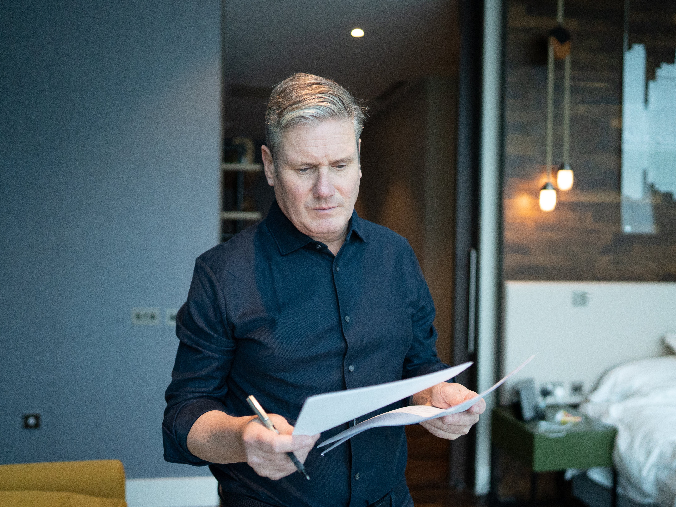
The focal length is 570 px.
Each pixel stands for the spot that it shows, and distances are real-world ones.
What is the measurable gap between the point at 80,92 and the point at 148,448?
6.40ft

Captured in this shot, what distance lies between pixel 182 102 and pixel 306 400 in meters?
2.81

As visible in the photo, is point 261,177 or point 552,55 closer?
point 552,55

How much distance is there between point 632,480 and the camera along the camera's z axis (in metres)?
2.45

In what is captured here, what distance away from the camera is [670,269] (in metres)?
3.19

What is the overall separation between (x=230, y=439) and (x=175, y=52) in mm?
2778

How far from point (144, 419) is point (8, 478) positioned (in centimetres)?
107

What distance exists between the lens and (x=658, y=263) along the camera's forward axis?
3.18 metres

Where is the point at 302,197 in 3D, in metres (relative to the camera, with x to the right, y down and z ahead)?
(-0.06, -0.10, 1.03)

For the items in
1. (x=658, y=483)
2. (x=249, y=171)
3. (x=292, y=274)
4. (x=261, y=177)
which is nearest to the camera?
(x=292, y=274)

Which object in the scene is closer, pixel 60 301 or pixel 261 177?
pixel 60 301

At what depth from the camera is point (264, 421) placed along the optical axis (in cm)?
78

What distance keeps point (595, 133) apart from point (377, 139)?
12.9 feet

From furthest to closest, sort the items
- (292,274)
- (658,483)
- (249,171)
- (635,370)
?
(249,171) → (635,370) → (658,483) → (292,274)

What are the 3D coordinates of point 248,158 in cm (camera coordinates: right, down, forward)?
(-63, -67, 409)

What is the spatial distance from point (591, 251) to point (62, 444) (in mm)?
3056

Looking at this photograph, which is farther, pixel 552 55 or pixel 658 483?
pixel 552 55

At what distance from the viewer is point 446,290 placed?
508 centimetres

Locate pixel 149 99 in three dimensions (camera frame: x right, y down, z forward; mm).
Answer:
(-1027, -841, 3141)

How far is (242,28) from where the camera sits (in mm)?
3883

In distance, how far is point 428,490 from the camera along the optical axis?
3.28 metres

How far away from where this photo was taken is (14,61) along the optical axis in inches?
120

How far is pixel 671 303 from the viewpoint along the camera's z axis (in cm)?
310
